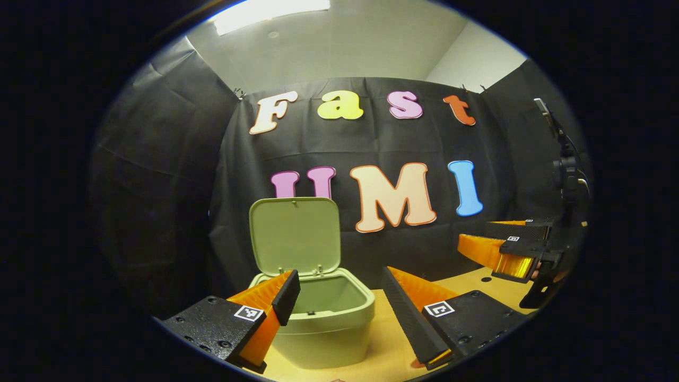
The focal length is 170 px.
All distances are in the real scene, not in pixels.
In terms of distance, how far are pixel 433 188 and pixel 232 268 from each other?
104.6cm

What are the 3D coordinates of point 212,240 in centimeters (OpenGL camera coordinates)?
(-64.0, -26.8, -65.4)

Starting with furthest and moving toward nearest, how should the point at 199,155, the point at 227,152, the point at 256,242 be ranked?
1. the point at 227,152
2. the point at 199,155
3. the point at 256,242

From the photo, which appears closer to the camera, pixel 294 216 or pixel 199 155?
pixel 294 216

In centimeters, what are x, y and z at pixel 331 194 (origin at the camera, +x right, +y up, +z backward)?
(-2.9, -0.4, -68.4)

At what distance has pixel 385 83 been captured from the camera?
0.768 meters

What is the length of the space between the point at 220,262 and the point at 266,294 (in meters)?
0.849

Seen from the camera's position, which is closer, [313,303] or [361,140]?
[313,303]

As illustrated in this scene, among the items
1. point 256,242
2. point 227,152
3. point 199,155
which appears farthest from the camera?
point 227,152

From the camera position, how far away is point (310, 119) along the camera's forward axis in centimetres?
75.0

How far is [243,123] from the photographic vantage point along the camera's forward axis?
0.778 metres

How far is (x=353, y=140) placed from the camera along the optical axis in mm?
715

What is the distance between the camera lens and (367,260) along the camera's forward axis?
2.091 feet

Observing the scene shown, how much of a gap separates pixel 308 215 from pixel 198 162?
0.659m

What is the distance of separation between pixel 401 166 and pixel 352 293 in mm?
576

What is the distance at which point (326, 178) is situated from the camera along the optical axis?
0.693 meters

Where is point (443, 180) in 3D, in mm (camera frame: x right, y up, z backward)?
(457, 66, -637)

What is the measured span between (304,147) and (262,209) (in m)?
0.496

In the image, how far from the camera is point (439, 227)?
2.015 ft

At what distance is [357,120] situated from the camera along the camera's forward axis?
0.733 m

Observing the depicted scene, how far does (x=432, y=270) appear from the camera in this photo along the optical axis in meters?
0.599

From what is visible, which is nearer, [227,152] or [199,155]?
[199,155]

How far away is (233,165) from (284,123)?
358 mm
